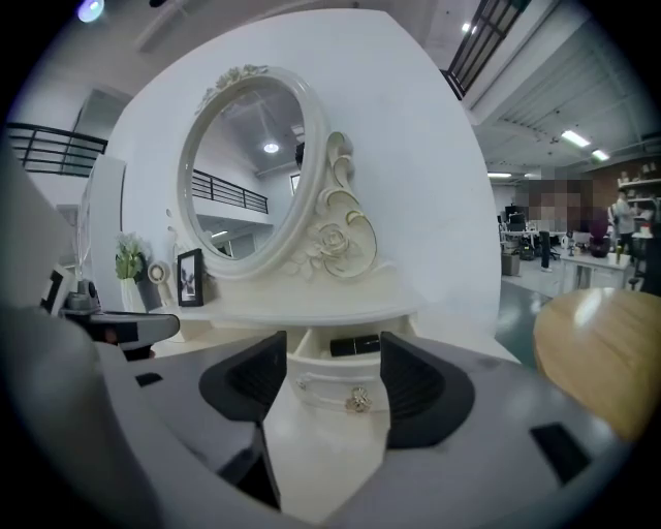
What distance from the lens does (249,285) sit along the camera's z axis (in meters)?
0.363

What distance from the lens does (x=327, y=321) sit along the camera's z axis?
7.75 inches

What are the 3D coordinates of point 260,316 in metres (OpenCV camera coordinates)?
(-0.115, 0.093, 0.231)

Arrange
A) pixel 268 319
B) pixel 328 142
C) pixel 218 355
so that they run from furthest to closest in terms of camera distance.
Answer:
1. pixel 328 142
2. pixel 268 319
3. pixel 218 355

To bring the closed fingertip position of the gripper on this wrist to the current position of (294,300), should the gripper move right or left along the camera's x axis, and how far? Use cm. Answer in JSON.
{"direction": "left", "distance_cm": 7.6}

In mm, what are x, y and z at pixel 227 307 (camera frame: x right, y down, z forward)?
(-241, 111, 315)

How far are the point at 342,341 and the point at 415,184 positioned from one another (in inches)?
13.83

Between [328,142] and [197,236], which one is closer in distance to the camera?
[328,142]

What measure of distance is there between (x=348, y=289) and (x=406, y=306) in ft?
0.491

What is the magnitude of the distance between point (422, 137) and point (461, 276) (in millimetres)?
349

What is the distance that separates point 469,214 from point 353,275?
320 millimetres

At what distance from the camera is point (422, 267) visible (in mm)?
319

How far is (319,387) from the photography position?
0.461 feet

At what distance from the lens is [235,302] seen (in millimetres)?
365

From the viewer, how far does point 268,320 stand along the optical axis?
0.738 feet

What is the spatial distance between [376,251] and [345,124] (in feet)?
1.032

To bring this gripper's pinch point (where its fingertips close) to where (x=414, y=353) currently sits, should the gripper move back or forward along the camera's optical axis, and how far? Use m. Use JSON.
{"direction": "back", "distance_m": 0.048}

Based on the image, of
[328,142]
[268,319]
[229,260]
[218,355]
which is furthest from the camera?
[229,260]

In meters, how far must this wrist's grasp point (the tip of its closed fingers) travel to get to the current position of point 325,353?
0.155

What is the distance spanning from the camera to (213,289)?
39.1 cm

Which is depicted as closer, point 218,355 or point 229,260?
point 218,355

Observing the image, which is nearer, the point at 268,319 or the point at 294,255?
the point at 268,319

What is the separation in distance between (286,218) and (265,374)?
0.291m

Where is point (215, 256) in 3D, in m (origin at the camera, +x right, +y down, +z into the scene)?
(-0.323, -0.007, 0.375)

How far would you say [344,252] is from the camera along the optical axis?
0.305 metres

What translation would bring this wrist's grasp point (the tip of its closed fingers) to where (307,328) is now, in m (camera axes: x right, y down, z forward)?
(-0.028, 0.046, 0.106)

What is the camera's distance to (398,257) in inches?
12.77
